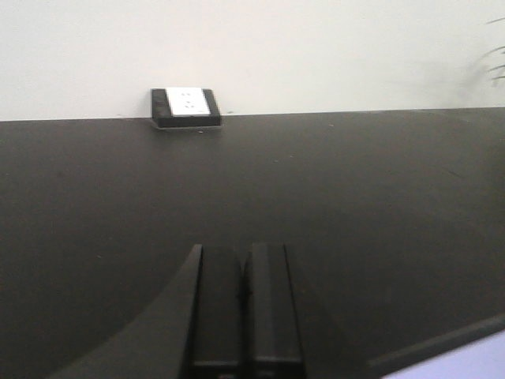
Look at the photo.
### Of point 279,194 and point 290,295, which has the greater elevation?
Point 290,295.

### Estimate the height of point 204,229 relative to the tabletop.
0.0 inches.

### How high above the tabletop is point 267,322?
7.4 inches.

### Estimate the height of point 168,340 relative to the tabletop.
7.5 inches.

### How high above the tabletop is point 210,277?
7.3 inches.

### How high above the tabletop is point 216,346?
7.3 inches.

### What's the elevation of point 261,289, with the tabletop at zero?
7.4 inches.

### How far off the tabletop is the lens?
9.8 inches.

